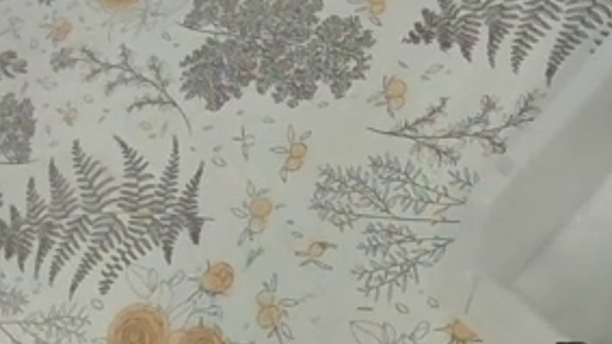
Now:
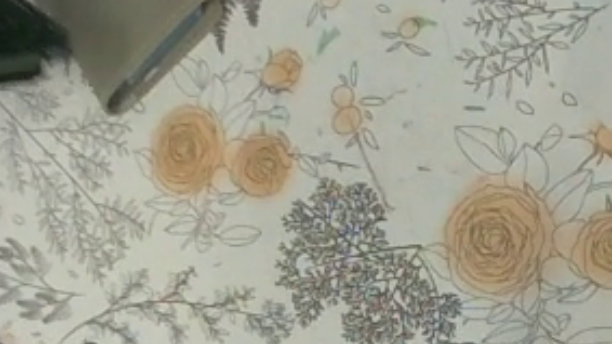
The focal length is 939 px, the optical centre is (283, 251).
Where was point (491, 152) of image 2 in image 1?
[378, 340]
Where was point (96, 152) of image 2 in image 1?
[58, 340]
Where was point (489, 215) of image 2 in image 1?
out of view
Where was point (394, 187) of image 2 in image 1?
out of view
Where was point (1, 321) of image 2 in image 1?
out of view
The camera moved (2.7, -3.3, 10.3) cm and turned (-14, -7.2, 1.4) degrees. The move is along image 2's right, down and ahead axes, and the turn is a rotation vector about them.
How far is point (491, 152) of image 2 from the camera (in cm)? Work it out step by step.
Same point in image 1: (378, 340)
Lens distortion: small
With the camera's turn undone = (378, 340) rotated by (14, 7.2, -1.4) degrees = (500, 104)
Disparity in y = 104 − 152 = -48 px
Pixels from centre = 104 − 251 = -147 px
Depth = (focal length × move down − pixels from centre × move ahead) / disparity = (939 × (-3.3) − (-147) × 10.3) / (-48) = (-3098.7 − (-1514.1)) / (-48) = -1584.6 / (-48) = 33.0 cm
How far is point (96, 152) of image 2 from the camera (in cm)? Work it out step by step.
Same point in image 1: (58, 340)
Lens distortion: small
With the camera's turn undone = (58, 340) rotated by (14, 7.2, -1.4) degrees = (179, 114)
Disparity in x = 179 − 96 = 83 px
Pixels from centre = 179 − 283 = -104 px
Depth = (focal length × move right − pixels from centre × move ahead) / disparity = (939 × 2.7 − (-104) × 10.3) / 83 = (2535.3 − (-1071.2)) / 83 = 3606.5 / 83 = 43.5 cm
